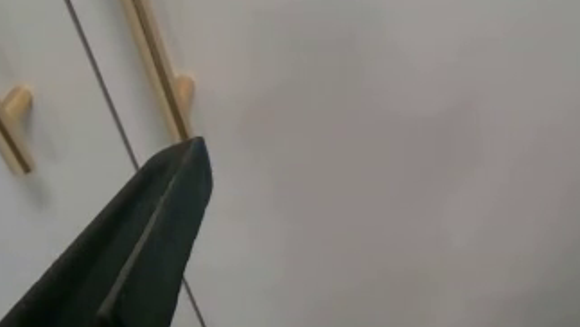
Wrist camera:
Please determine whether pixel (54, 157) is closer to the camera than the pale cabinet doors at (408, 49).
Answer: No
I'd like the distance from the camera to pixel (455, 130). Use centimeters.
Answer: Approximately 28.0 centimeters
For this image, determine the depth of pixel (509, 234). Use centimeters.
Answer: Approximately 32.6 centimeters
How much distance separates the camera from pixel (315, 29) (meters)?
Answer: Approximately 0.249 meters
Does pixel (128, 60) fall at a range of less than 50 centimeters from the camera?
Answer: Yes
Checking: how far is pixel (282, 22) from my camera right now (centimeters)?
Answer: Approximately 24.7 centimeters
